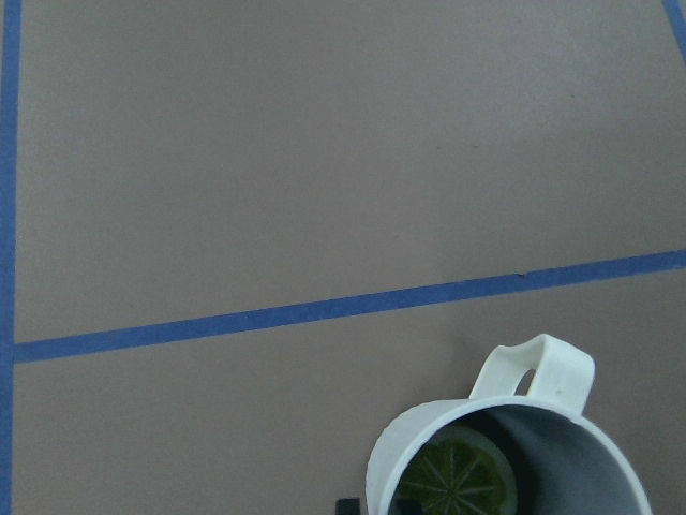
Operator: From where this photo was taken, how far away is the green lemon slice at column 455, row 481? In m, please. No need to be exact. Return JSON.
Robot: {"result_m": 0.23}
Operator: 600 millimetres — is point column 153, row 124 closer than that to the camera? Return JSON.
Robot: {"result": true}
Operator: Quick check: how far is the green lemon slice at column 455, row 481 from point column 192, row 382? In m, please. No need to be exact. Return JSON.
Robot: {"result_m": 0.13}
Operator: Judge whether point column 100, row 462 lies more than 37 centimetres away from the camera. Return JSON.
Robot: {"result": false}
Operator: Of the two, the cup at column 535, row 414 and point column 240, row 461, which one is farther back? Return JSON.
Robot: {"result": "point column 240, row 461"}
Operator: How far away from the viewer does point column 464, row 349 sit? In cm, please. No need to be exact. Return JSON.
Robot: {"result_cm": 25}
